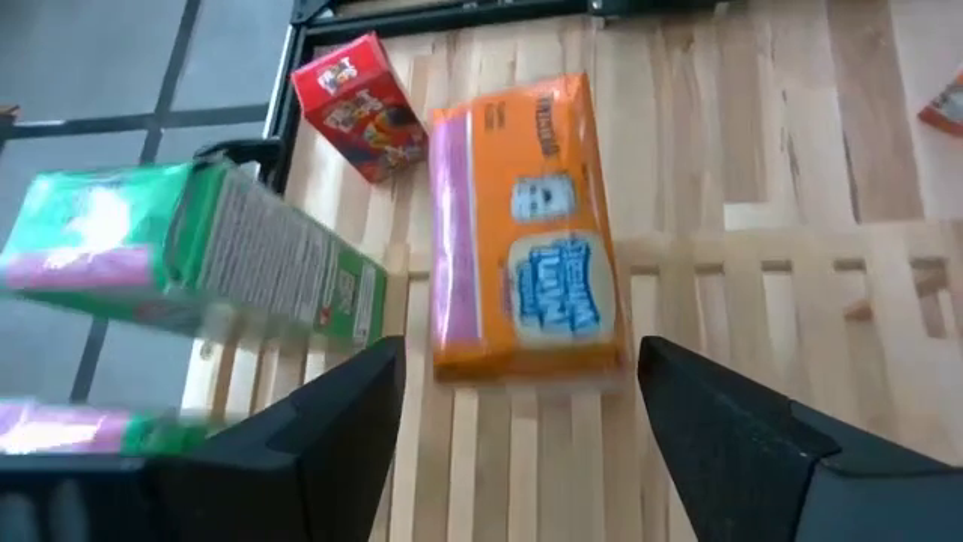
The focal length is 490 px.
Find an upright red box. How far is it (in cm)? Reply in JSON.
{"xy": [358, 104], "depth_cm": 37.2}
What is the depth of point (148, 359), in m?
1.50
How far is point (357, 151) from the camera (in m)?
0.42
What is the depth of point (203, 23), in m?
1.86
